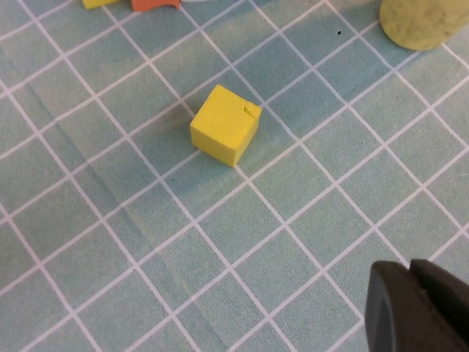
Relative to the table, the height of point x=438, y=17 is 5.4 cm.
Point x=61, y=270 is 0.0 cm above the table.
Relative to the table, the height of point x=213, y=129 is 3.7 cm.
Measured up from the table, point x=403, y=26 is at 2.8 cm.
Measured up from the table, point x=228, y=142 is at 3.7 cm.
